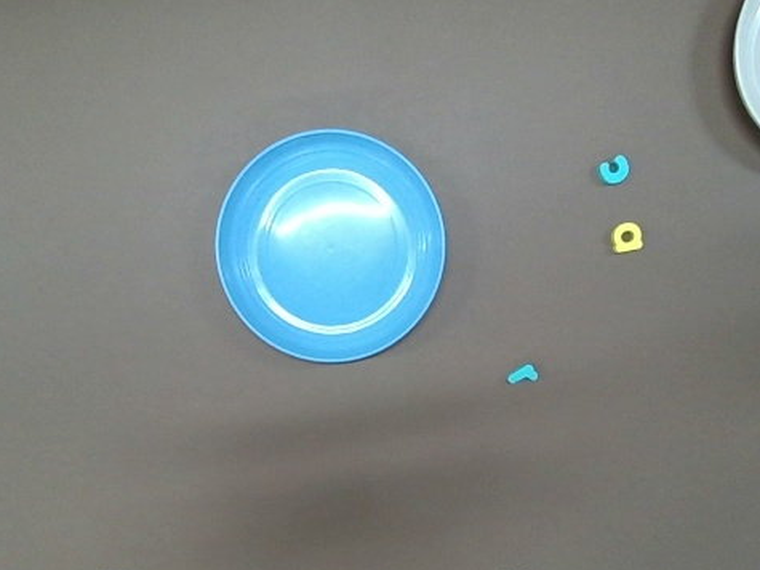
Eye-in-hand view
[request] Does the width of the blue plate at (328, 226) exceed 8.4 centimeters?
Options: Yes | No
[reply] Yes
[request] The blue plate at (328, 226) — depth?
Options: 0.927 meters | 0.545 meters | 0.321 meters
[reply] 0.545 meters
